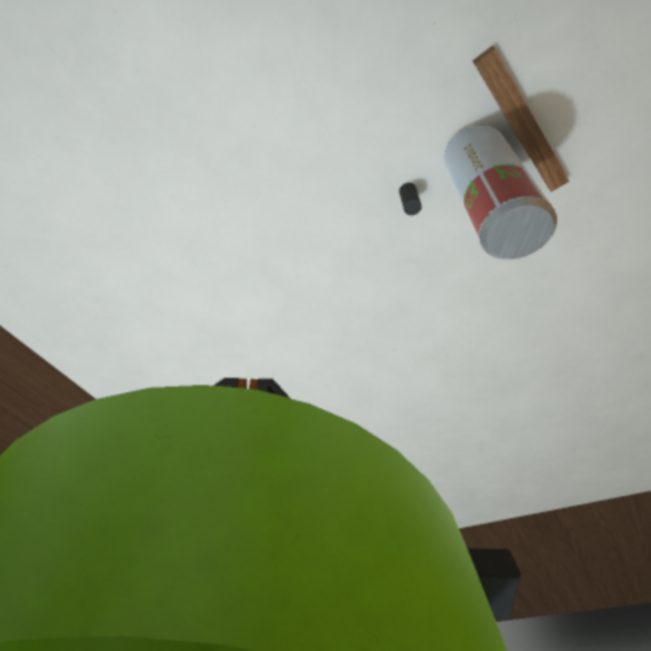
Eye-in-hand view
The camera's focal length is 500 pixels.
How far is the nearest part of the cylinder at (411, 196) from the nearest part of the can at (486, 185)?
32mm
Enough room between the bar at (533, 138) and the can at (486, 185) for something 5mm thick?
yep
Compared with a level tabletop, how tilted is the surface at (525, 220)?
0°
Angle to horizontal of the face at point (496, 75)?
0°
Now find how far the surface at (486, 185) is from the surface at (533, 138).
110mm
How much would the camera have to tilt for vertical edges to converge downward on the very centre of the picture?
44°
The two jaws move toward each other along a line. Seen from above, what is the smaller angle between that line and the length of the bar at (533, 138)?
48°
